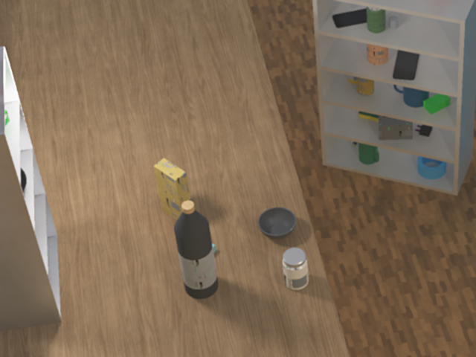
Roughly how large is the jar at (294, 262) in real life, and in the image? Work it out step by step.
True span ~ 11.2 cm
Opposite edges: (293, 247), (297, 289)
Span in pixels = sqrt((297 - 293)**2 + (289 - 247)**2) = 42 px
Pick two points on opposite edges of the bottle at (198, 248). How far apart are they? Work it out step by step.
True span ~ 8.6 cm
Opposite edges: (179, 252), (212, 246)
Span in pixels = sqrt((212 - 179)**2 + (252 - 246)**2) = 34 px
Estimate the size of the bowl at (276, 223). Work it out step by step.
True span ~ 10.0 cm
Opposite edges: (258, 223), (295, 223)
Span in pixels = 295 - 258 = 37 px
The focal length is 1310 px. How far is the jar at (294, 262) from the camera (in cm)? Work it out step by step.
Depth = focal length * true span / span in pixels = 1310 * 11.2 / 42 = 349.3 cm
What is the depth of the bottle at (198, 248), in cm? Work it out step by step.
Depth = focal length * true span / span in pixels = 1310 * 8.6 / 34 = 331.4 cm
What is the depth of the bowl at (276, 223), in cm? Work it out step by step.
Depth = focal length * true span / span in pixels = 1310 * 10.0 / 37 = 354.1 cm
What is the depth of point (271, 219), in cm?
353.9
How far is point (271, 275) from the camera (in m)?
3.422
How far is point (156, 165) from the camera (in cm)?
349.1
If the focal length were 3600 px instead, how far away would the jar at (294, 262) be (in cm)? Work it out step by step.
Depth = focal length * true span / span in pixels = 3600 * 11.2 / 42 = 960.0 cm
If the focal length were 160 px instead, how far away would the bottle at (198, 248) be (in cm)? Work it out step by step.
Depth = focal length * true span / span in pixels = 160 * 8.6 / 34 = 40.5 cm
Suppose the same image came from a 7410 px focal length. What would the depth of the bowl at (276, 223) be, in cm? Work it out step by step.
Depth = focal length * true span / span in pixels = 7410 * 10.0 / 37 = 2002.7 cm
